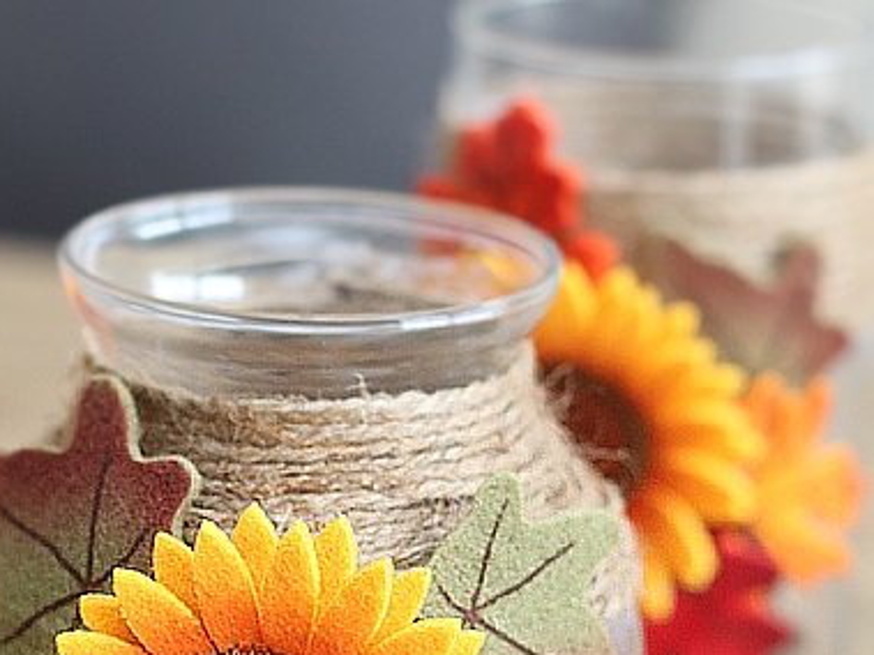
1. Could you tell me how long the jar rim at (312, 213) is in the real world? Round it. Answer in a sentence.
The maximum extent of the jar rim at (312, 213) is roughly 0.08 m.
